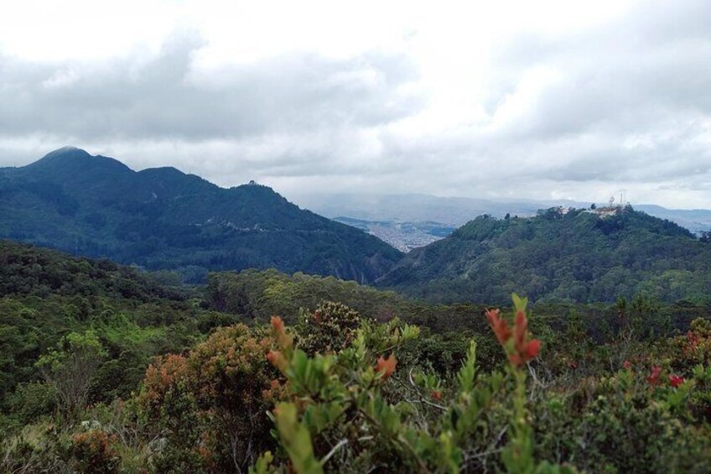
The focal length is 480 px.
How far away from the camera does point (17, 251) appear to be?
4988 cm

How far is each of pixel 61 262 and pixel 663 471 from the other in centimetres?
5762

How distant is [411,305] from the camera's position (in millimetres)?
46438

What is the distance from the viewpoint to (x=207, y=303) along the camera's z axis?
57.1 metres

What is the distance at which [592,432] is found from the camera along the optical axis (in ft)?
7.65

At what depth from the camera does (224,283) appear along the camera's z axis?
5838 cm

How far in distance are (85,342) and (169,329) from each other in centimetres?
1074

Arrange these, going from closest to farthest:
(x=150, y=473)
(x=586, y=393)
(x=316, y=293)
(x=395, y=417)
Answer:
(x=395, y=417), (x=586, y=393), (x=150, y=473), (x=316, y=293)

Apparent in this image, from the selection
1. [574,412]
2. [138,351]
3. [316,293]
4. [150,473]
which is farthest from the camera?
[316,293]

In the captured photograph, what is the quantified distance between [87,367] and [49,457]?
15.1m

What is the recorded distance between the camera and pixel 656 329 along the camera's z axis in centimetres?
3403

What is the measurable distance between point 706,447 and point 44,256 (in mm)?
59762

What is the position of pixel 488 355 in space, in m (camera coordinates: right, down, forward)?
(5.45, 4.84, 19.69)

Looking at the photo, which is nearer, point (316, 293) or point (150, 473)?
point (150, 473)

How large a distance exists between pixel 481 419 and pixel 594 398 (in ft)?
4.03

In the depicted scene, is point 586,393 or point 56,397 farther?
point 56,397

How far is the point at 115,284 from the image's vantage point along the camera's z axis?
5075 centimetres

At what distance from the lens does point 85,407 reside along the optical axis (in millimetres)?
15250

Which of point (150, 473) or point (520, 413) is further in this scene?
point (150, 473)

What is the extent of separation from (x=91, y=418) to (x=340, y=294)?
36.7 m

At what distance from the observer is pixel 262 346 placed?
531 centimetres

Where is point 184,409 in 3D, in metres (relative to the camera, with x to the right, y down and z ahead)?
(-1.98, 1.99, 5.54)

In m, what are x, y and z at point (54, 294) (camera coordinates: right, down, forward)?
(-26.21, 4.96, 41.78)
